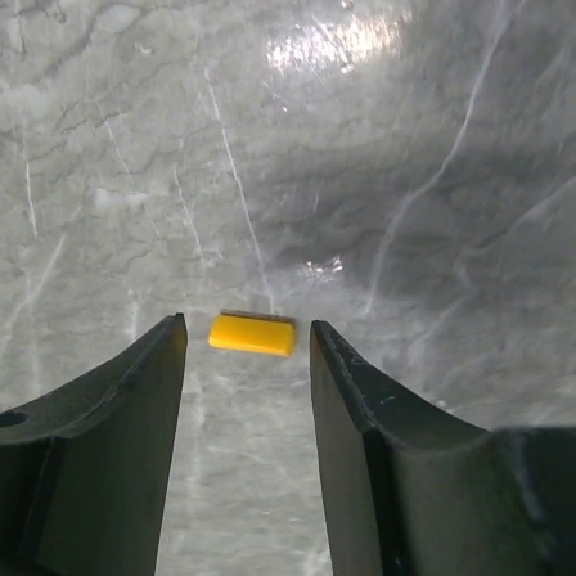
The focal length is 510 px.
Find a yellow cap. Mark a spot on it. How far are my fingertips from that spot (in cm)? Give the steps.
Where the fingertips would meet: pixel (248, 330), depth ≈ 14.9 cm
Yellow cap: pixel (253, 334), depth ≈ 18.6 cm
Forward = object depth - fingertip depth = 18.6 - 14.9 = 3.7 cm
Right of the fingertips ≈ 0.1 cm
Down from the fingertips ≈ 0.6 cm
Straight-line distance = √(forward² + right² + down²) = √(3.7² + 0.1² + 0.6²) = 3.7 cm
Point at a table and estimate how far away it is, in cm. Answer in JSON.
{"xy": [437, 113], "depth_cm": 14.7}
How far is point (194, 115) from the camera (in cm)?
17.0
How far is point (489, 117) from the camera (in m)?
0.14
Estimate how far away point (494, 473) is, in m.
0.04
